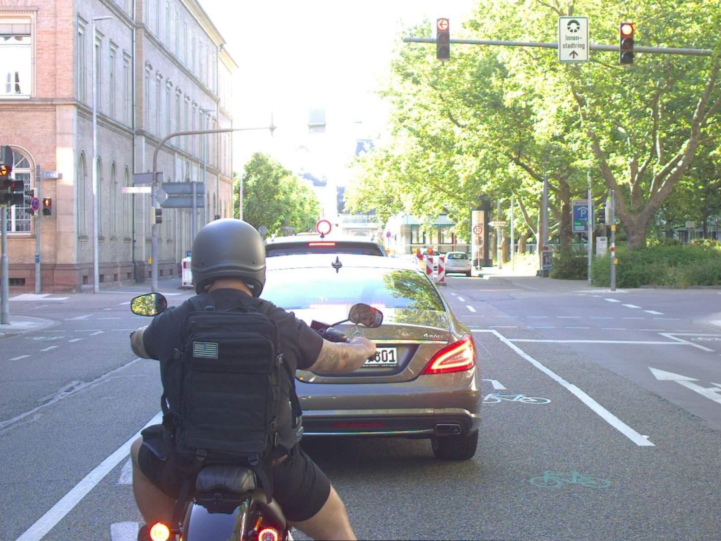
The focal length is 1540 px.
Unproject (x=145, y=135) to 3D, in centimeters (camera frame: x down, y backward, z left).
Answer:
(-519, -6010, 834)

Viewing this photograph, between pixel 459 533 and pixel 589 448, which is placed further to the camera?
pixel 589 448

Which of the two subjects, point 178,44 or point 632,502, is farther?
point 178,44

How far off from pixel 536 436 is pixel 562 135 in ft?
156

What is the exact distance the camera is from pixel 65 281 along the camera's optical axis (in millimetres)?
48384

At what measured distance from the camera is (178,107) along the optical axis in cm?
6762

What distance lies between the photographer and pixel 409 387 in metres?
9.68

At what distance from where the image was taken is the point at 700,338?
26.3 metres

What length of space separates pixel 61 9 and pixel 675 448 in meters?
39.7

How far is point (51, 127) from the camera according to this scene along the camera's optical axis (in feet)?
159

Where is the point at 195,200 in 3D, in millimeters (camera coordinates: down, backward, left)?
(-2926, -64833, 6899)

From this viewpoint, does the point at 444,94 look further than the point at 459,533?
Yes

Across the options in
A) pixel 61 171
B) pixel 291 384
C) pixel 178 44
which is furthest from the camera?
pixel 178 44

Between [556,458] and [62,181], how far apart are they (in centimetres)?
3904

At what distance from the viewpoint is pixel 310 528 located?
526 centimetres

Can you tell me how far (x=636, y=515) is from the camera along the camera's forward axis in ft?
29.1

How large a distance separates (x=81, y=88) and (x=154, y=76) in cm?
1261

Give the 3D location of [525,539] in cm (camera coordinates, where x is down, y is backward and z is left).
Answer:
(139, -804, -86)

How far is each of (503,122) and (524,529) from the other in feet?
206

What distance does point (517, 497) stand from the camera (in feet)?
30.8

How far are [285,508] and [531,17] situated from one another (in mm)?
48619

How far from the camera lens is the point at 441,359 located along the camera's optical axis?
973 centimetres

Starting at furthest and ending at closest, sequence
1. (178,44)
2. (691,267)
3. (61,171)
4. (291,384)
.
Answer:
(178,44)
(691,267)
(61,171)
(291,384)
